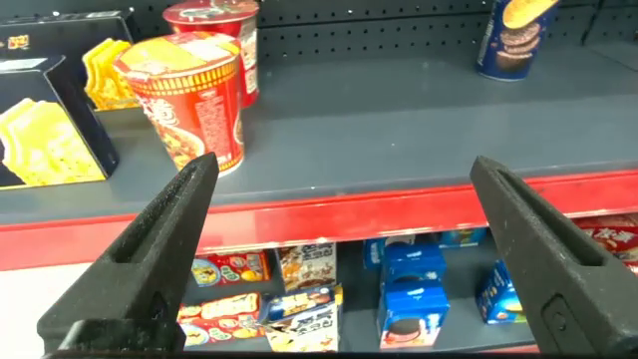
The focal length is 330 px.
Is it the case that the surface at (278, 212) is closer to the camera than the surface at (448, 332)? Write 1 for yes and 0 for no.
1
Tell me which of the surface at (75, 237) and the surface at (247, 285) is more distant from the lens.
The surface at (247, 285).
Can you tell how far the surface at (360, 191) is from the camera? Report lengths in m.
About 0.289 m.
